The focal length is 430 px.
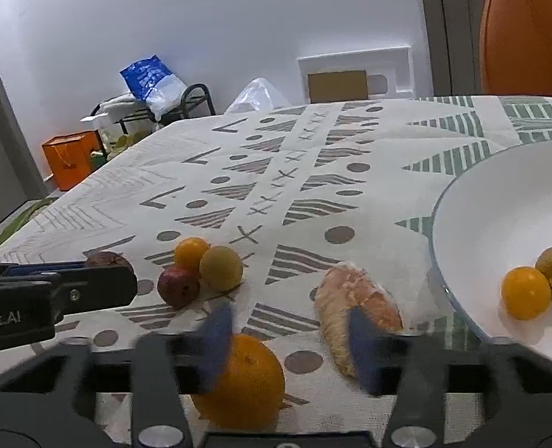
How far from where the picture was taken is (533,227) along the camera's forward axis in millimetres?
218

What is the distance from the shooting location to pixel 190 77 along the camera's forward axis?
1.897 meters

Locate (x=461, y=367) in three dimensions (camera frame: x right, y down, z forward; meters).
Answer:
(0.039, 0.031, 0.081)

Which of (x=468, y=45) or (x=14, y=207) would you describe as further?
(x=14, y=207)

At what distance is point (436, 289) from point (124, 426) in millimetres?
165

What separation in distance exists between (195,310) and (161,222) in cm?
10.9

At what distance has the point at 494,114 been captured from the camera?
36.7cm

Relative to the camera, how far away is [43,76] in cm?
221.2

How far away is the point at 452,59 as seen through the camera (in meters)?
1.430

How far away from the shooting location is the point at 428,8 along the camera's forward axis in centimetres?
136.0

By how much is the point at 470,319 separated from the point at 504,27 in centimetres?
55.4

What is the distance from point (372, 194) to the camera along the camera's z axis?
0.970 ft

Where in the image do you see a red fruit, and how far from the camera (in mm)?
(178,284), 245 mm

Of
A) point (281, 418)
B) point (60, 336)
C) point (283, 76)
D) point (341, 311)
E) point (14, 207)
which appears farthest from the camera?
point (14, 207)

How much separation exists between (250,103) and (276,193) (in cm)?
137.8

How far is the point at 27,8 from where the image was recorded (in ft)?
6.467

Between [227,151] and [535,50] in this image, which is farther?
[535,50]

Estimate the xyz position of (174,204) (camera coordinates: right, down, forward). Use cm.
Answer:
(-8.6, -1.7, 35.7)
